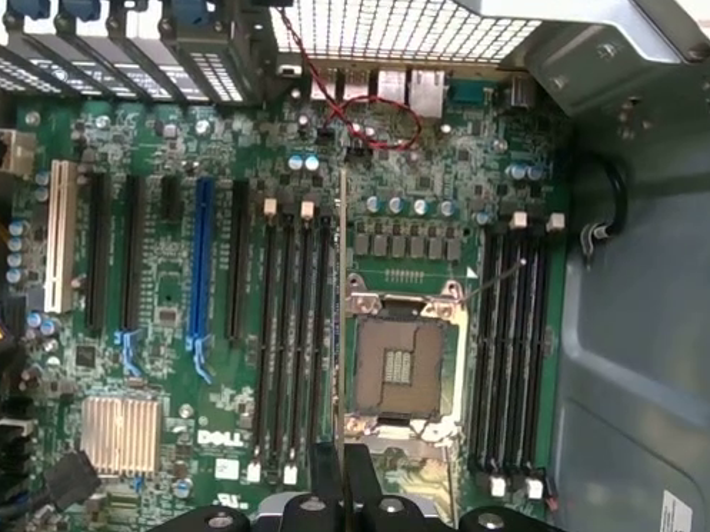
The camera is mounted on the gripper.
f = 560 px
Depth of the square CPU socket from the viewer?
12.7 inches
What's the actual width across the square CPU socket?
1.9 inches
